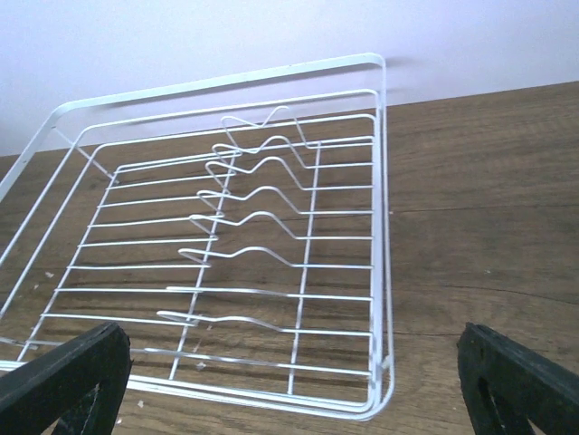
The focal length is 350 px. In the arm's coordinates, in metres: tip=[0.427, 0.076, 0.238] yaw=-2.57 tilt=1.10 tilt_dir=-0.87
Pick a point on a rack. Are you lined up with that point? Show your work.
Rack: pixel (235, 245)
Spot straight below the gripper: (365, 433)
Gap right in the picture ≈ -0.121 m
Gap up in the picture ≈ 0.182 m
Picture right, in the arm's axes = (cos(yaw), sin(yaw)) = (cos(-2.57), sin(-2.57)) = (-0.841, -0.541)
Picture up, in the arm's axes = (-sin(yaw), cos(yaw)) = (0.541, -0.841)
Move = gap right · picture right + gap up · picture up = -0.121 · (-0.841, -0.541) + 0.182 · (0.541, -0.841) = (0.200, -0.088) m
New position = tip + move = (0.427, 0.076) + (0.200, -0.088) = (0.627, -0.012) m
Length of the move = √(0.200² + (-0.088)²) = 0.219 m
Lined up (within 0.02 m)? 0.219 ≥ 0.02, so no
